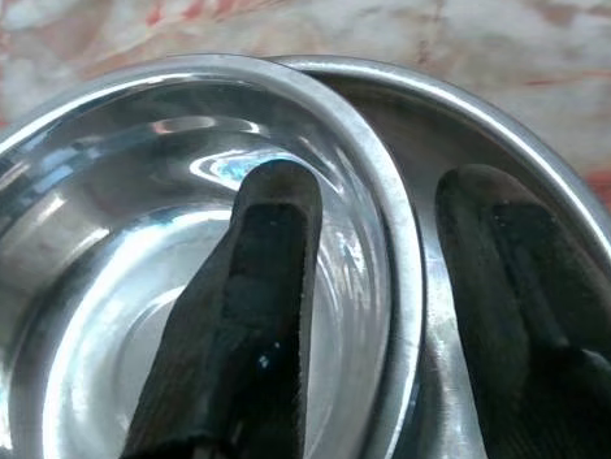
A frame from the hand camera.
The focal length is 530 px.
From where this photo was taken, how far away is pixel 289,167, in cm? 10.2 centimetres.
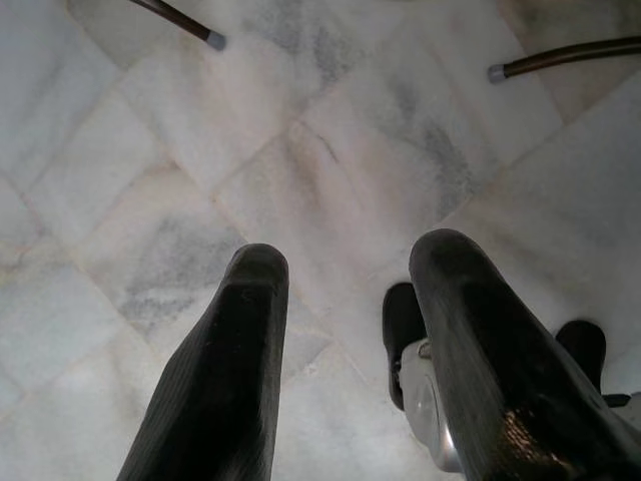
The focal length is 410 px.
From where this photo was taken, how far away is pixel 49,85, in cm? 71.9 centimetres.
